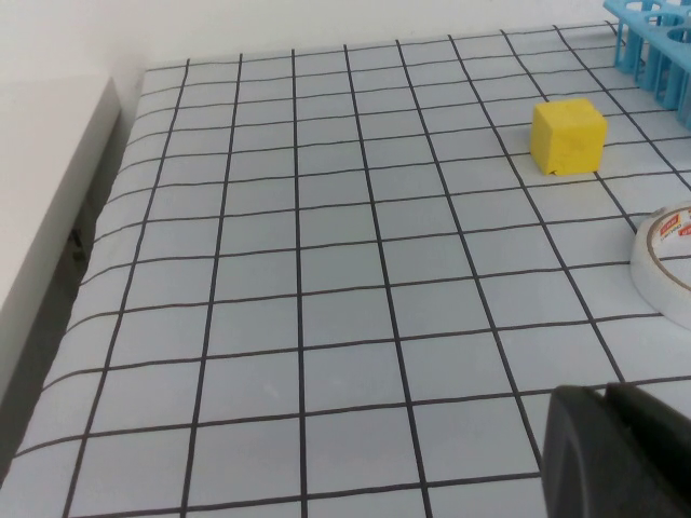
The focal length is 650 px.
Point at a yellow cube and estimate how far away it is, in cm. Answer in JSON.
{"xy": [569, 130], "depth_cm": 44.3}
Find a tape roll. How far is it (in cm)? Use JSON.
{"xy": [665, 291], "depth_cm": 35.0}
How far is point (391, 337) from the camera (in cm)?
35.7
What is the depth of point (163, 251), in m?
0.431
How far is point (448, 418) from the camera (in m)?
0.314
